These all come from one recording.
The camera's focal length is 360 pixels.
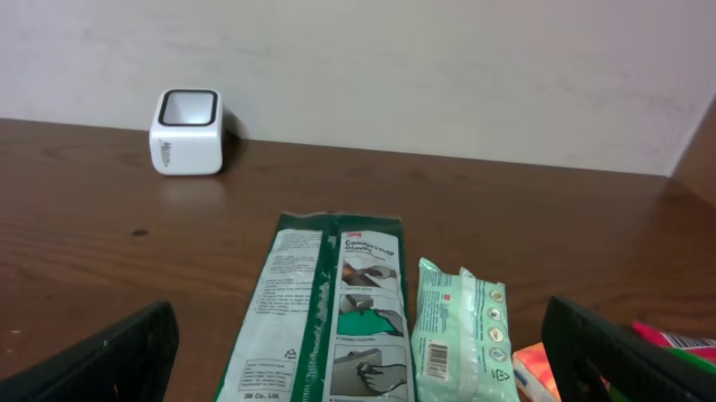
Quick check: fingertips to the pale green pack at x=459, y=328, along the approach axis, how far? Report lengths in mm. It's 145 mm.
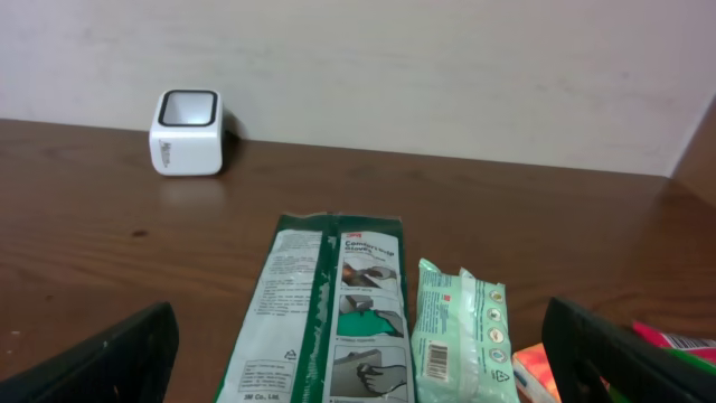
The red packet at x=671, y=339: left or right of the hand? Confirmed: right.
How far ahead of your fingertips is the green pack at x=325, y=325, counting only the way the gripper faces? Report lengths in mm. Around 142 mm to go.
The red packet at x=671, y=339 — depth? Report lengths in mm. 285 mm.
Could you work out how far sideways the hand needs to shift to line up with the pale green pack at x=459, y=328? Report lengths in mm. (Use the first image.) For the pale green pack at x=459, y=328: 81 mm to the right.
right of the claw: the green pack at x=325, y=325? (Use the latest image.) No
